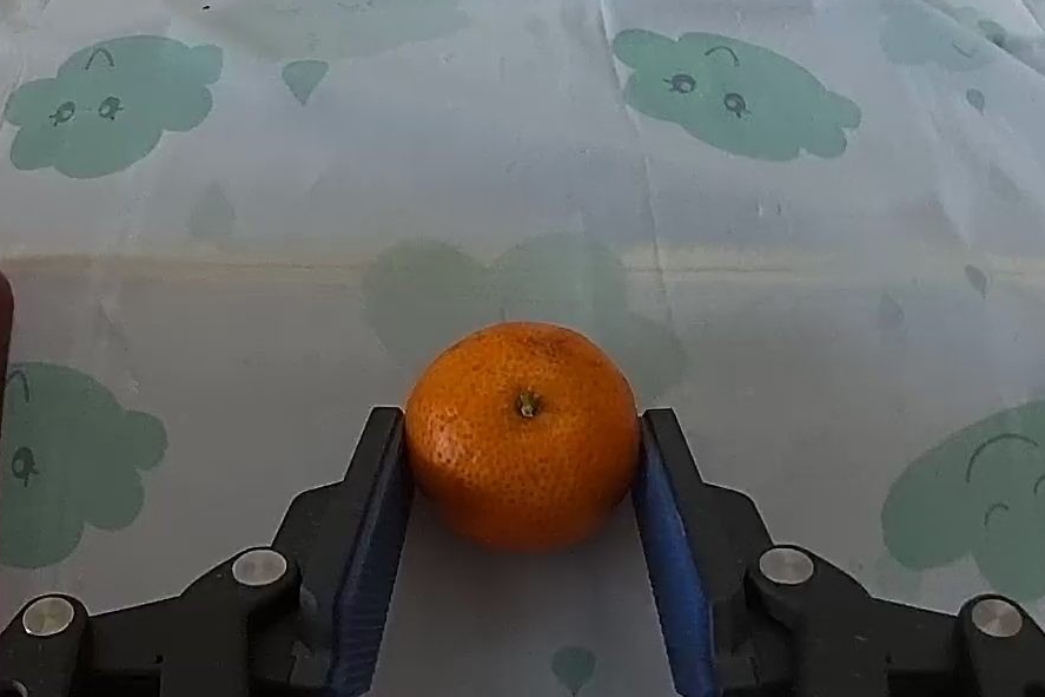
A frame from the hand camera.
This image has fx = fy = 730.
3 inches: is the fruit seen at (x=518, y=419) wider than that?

Nope.

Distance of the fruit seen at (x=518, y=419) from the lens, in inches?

I'd say 4.0 inches.

